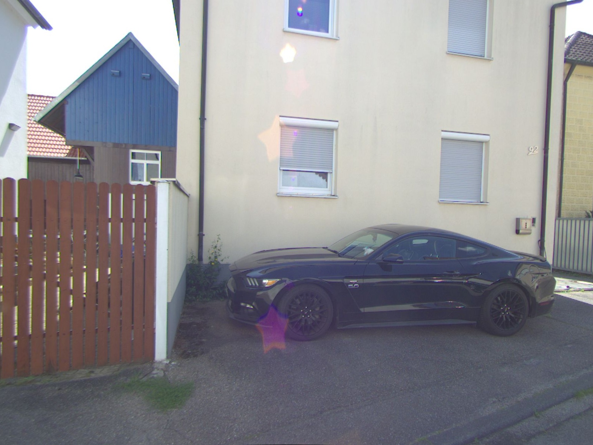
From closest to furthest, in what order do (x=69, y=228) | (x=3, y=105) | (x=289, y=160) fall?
1. (x=69, y=228)
2. (x=289, y=160)
3. (x=3, y=105)

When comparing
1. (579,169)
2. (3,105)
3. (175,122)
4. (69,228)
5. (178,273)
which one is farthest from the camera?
(579,169)

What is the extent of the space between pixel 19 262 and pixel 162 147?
1338 centimetres

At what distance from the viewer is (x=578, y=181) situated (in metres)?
13.0

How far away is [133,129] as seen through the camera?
15.2 metres

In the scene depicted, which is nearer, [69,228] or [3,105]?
[69,228]

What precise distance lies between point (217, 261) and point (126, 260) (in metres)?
3.19

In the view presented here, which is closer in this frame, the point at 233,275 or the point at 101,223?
the point at 101,223

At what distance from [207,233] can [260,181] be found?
130cm

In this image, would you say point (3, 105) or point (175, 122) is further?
point (3, 105)

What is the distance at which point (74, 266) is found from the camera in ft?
10.4

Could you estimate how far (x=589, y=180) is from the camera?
13.1 meters

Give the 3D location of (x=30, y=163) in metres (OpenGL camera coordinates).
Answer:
(-13.38, 2.84, -18.16)

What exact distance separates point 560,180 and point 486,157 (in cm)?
722

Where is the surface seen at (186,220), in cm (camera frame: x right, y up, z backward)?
(-194, 3, -637)

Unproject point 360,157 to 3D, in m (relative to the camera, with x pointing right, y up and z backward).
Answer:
(1.21, 1.20, -7.05)

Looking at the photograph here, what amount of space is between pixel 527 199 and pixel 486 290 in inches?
168

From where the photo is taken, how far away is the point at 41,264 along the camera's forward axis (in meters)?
3.07

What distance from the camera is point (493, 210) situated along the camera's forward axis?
7803 millimetres

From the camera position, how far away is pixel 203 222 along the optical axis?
641 cm

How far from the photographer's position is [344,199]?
6.99 metres

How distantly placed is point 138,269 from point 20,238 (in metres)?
0.96

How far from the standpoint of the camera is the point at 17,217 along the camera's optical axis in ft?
9.84
